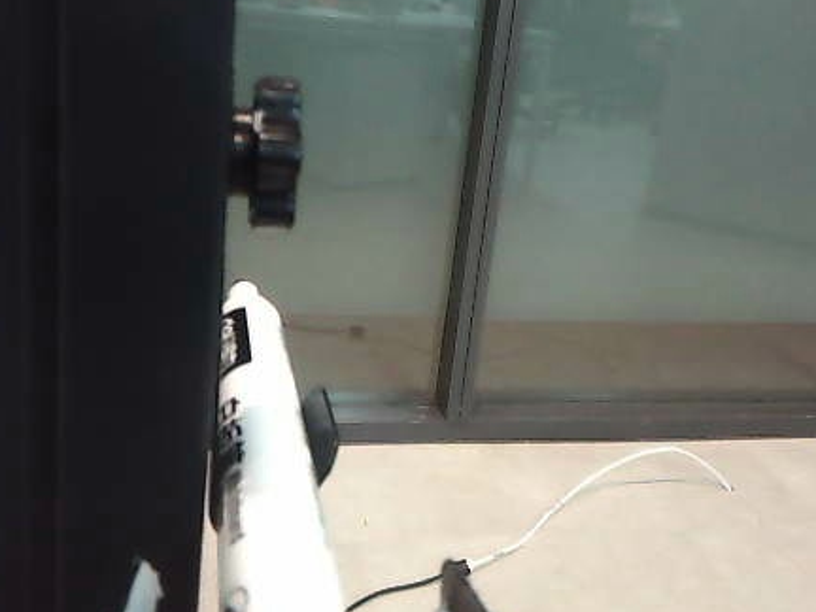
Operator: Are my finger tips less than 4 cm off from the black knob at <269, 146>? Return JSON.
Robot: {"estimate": false}
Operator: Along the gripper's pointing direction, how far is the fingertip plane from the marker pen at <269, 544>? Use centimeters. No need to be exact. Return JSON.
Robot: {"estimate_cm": 1}
